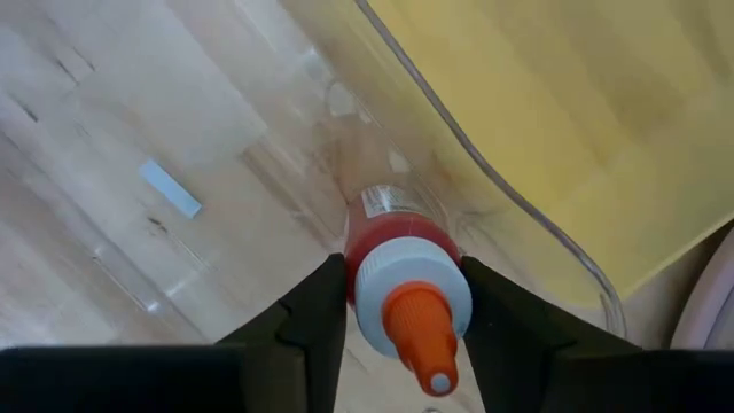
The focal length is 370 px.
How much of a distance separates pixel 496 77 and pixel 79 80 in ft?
0.637

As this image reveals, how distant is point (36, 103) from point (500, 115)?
0.718 feet

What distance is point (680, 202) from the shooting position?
18.5cm

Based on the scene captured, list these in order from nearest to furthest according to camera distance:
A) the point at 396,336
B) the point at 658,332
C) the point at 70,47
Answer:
the point at 396,336 < the point at 70,47 < the point at 658,332

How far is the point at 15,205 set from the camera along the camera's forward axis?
180mm

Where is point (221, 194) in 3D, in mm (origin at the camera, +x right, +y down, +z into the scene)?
(-71, -7, 181)

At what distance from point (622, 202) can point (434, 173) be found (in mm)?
97

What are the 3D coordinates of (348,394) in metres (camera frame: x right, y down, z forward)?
(-0.011, 0.100, 0.200)

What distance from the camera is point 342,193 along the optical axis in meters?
0.182

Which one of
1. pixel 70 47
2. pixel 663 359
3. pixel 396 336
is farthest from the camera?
pixel 70 47

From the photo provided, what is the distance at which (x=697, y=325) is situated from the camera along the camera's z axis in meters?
0.174

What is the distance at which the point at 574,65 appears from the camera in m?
0.174

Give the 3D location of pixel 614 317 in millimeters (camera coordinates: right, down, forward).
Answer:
(130, 57, 195)

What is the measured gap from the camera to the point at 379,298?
8.3cm

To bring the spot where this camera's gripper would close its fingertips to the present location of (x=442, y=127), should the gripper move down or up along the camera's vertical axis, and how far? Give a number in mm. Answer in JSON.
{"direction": "up", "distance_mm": 57}

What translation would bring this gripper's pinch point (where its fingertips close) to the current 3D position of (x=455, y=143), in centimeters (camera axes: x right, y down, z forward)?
(3.2, -5.0, 7.0)

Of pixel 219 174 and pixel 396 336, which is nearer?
pixel 396 336

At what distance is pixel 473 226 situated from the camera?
0.609ft

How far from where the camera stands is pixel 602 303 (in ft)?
0.635

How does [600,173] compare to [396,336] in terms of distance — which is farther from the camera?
[600,173]

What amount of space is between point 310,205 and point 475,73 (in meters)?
0.100

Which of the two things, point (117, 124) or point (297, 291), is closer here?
point (297, 291)

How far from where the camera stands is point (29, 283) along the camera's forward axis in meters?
0.187

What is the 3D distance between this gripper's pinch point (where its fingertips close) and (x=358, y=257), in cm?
1.8

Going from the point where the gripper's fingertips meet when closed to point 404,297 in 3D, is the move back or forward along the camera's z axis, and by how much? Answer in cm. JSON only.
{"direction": "back", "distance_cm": 3.0}

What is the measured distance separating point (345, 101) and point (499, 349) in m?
0.132
